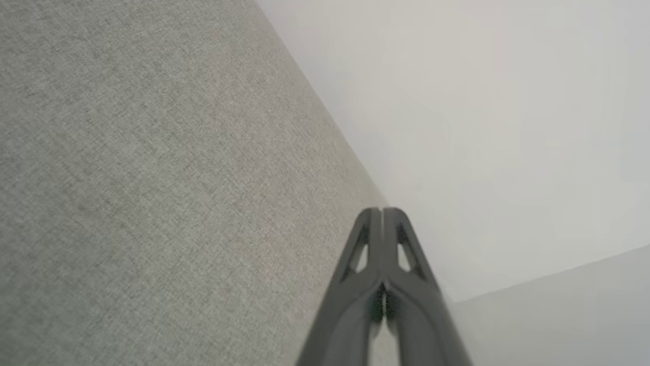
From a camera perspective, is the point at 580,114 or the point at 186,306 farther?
the point at 580,114

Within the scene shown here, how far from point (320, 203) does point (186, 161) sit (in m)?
0.13

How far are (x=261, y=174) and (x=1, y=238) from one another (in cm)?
14.8

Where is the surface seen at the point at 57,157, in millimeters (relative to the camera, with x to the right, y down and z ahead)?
(-111, -11, 181)

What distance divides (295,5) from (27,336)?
1.681 ft

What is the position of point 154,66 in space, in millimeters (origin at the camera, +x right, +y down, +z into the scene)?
(-99, -69, 243)

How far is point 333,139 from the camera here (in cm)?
42.6

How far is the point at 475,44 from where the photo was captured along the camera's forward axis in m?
0.53

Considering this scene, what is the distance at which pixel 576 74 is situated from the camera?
1.692ft

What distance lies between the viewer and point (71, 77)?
0.651 feet

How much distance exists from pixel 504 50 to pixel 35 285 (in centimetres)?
56.1

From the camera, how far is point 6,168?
0.16 metres

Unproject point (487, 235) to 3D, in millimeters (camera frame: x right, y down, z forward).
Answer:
(310, 101, 728)

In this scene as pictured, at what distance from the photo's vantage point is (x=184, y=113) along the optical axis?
24.8cm

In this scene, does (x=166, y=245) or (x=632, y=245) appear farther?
(x=632, y=245)

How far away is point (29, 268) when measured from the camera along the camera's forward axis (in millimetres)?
160

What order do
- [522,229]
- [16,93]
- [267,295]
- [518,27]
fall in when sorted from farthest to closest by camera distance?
[522,229], [518,27], [267,295], [16,93]

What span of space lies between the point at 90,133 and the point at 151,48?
0.08 m

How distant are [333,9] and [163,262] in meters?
0.46

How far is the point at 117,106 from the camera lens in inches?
8.40

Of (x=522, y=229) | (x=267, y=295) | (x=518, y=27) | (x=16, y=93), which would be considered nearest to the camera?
(x=16, y=93)

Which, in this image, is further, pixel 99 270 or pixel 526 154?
pixel 526 154

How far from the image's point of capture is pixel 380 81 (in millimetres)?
598
